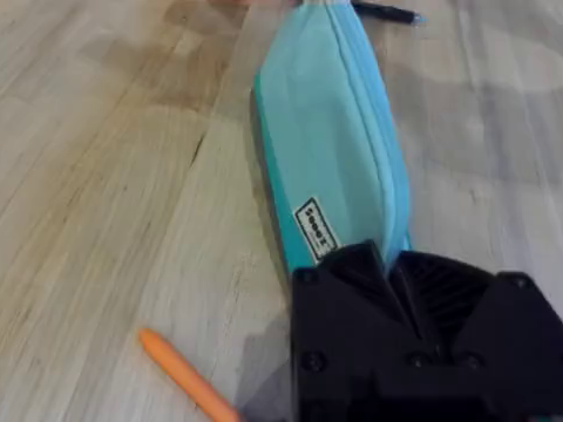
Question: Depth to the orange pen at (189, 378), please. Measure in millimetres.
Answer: About 213 millimetres

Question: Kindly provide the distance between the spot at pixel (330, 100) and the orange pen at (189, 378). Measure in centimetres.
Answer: About 15.8 centimetres

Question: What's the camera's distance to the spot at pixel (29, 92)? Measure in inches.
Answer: About 12.0 inches

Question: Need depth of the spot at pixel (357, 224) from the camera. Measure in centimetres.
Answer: About 20.4 centimetres

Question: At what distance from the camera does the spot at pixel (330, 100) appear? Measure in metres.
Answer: About 0.223 metres

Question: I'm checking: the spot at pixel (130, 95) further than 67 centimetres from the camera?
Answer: No

